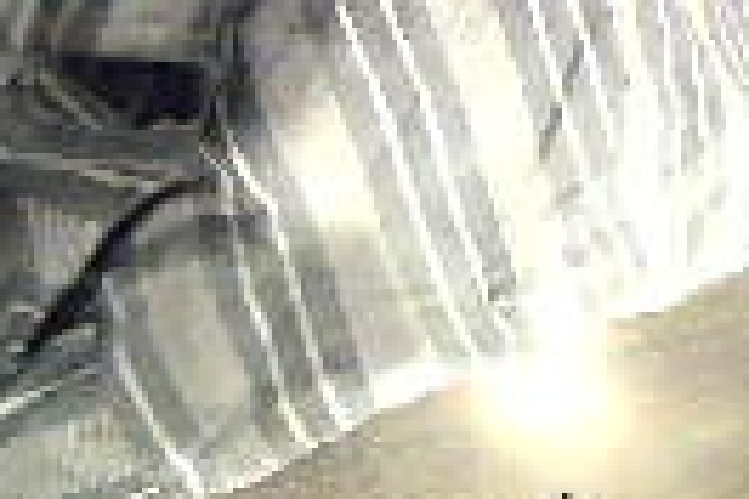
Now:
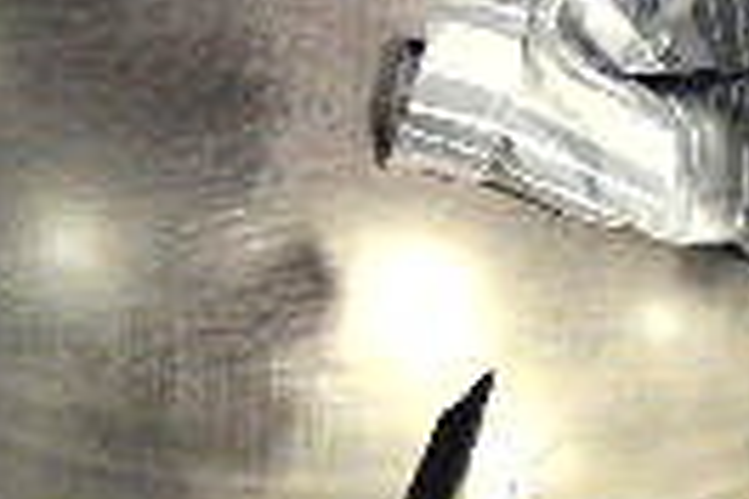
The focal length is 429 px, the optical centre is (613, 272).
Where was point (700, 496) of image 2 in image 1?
out of view
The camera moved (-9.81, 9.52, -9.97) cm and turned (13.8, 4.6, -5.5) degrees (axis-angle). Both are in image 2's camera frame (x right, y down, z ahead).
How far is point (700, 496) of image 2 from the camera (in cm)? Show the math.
Match in image 1: out of view, so can't triangulate
Depth by eye ≈ 31.4 cm
